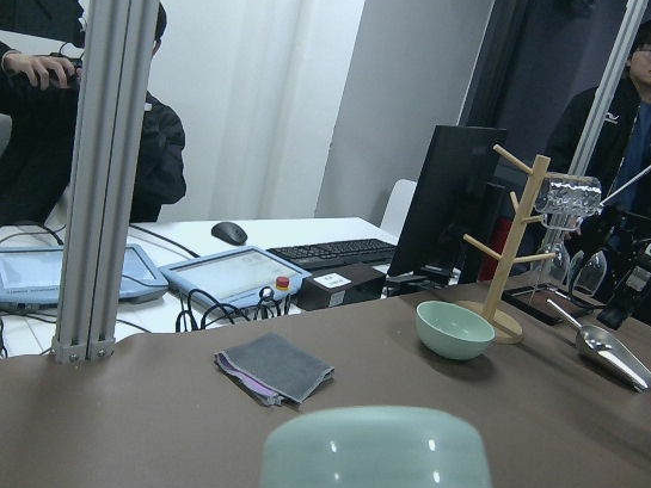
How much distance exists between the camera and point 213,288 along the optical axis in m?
1.142

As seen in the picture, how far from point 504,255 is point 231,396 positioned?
0.601m

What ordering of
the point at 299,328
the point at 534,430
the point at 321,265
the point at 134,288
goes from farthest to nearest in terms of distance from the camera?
the point at 321,265
the point at 134,288
the point at 299,328
the point at 534,430

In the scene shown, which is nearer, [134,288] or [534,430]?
[534,430]

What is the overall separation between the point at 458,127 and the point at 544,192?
22.3 centimetres

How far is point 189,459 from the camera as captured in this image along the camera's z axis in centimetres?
57.8

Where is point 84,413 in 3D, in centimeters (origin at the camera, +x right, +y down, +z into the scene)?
(-26.0, 18.3, 60.6)

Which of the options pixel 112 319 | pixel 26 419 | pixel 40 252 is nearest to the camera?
pixel 26 419

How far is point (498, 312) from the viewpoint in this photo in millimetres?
1146

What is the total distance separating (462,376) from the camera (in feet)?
2.880

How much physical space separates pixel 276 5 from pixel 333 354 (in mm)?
2116

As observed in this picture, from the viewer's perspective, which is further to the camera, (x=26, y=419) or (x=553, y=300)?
(x=553, y=300)

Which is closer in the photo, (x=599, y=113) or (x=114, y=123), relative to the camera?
(x=114, y=123)

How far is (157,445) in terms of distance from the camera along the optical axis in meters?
0.586

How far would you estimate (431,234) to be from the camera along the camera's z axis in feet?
3.977

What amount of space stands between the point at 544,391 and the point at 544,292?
484 millimetres

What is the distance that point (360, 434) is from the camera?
0.421ft

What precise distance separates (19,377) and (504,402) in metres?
0.650

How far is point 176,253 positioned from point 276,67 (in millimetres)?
1580

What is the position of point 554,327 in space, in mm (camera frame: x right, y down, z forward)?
(485, 177, 1169)

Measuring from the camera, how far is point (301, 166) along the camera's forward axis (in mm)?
2664

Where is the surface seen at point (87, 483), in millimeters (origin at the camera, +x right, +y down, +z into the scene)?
(-220, 223, 521)

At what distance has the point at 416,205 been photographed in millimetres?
1095
